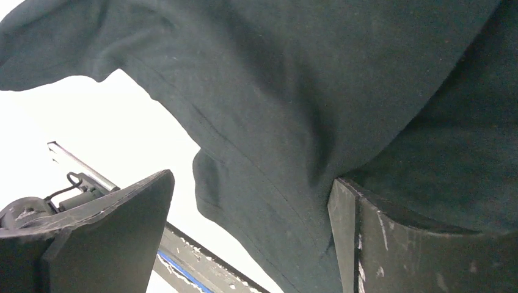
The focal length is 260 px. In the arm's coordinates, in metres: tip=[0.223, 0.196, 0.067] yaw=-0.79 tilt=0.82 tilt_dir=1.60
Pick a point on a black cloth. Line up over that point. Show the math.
Black cloth: pixel (294, 82)
Going straight down, the gripper lands at: (289, 152)
Offset right in the image ≈ -0.001 m
Offset up in the image ≈ 0.047 m
Image right, in the arm's axes = (cos(yaw), sin(yaw)) = (cos(-0.79), sin(-0.79)) = (0.704, -0.710)
Image up, in the arm's axes = (-sin(yaw), cos(yaw)) = (0.710, 0.704)
Move = offset right × image right + offset up × image up = -0.001 × (0.704, -0.710) + 0.047 × (0.710, 0.704) = (0.033, 0.034) m
New position = tip + move = (0.223, 0.196) + (0.033, 0.034) = (0.256, 0.230) m
Length of the move = √(0.033² + 0.034²) = 0.047 m
Already lined up (within 0.02 m)? 0.047 ≥ 0.02, so no
